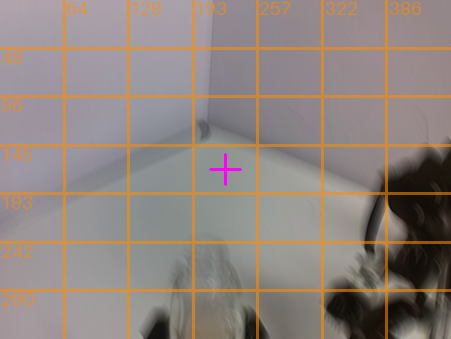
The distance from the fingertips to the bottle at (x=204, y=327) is 0.7 inches.
